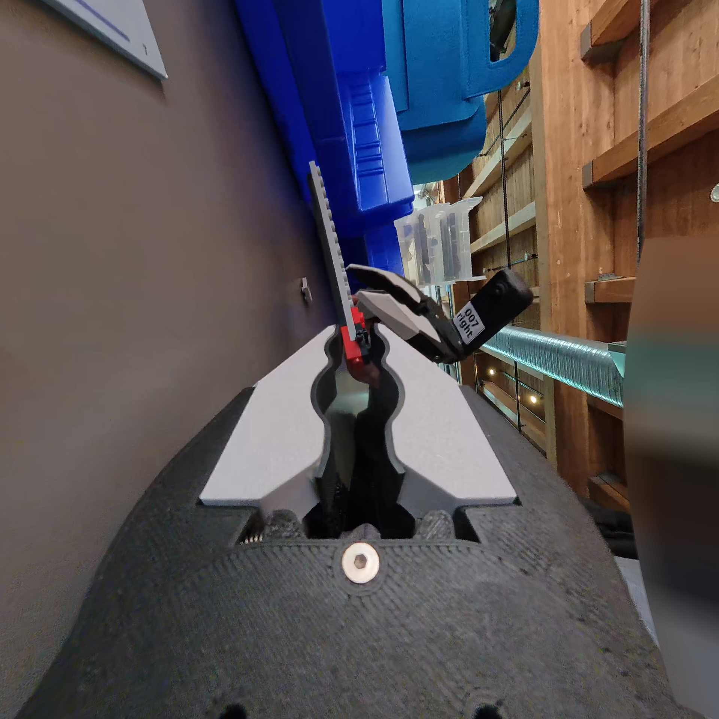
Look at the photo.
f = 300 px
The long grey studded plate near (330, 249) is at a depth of 0.5 ft.
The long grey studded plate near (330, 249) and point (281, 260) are 0.2 ft apart.
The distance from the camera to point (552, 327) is 11.6 ft.
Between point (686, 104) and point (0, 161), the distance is 11.8 ft.
